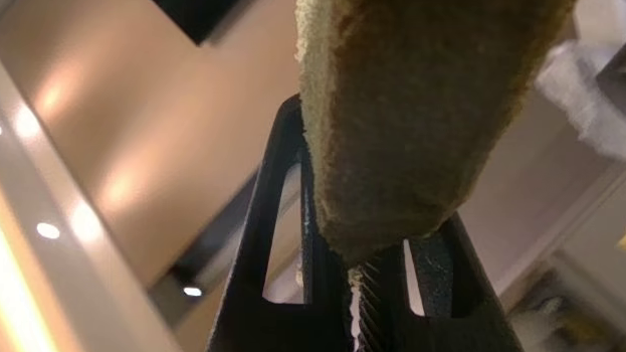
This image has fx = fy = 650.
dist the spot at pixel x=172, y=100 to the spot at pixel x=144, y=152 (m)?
0.337 metres
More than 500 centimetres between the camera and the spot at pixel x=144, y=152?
no
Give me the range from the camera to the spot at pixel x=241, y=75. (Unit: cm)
349.3 centimetres
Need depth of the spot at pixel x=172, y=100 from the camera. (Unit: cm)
364.6 centimetres
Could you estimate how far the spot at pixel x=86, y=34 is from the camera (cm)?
405.5 centimetres
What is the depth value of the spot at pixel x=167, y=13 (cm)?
380.4 centimetres
